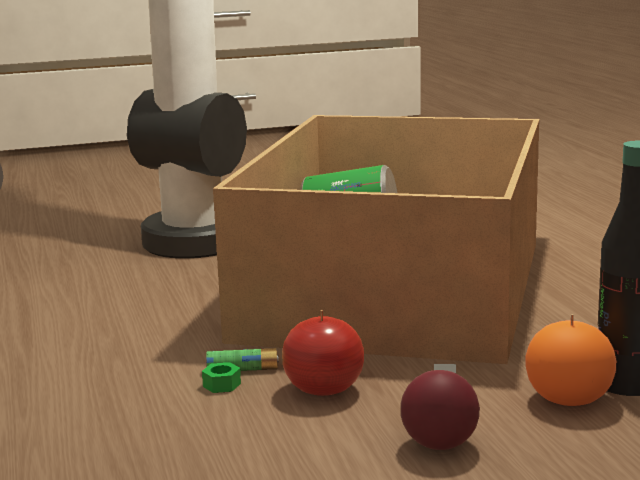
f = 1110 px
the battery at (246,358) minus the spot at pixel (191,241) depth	-357 millimeters
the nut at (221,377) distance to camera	1053 millimeters
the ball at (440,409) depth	900 millimeters
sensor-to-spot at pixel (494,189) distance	1455 millimeters
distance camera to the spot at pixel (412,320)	1113 millimeters
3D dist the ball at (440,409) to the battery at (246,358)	259 millimeters
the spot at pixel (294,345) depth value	1019 millimeters
